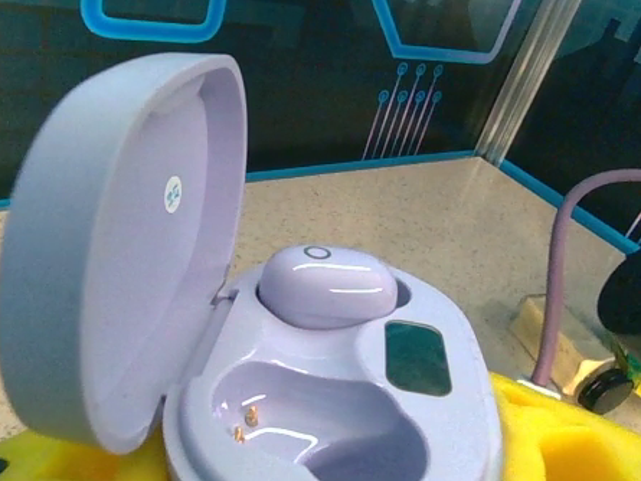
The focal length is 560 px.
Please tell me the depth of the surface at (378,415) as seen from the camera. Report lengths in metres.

0.067

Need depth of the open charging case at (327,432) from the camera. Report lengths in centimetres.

6.8

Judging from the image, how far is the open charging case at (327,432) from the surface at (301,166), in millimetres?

660

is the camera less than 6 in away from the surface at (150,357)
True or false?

true

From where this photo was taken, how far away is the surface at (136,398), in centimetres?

6.4

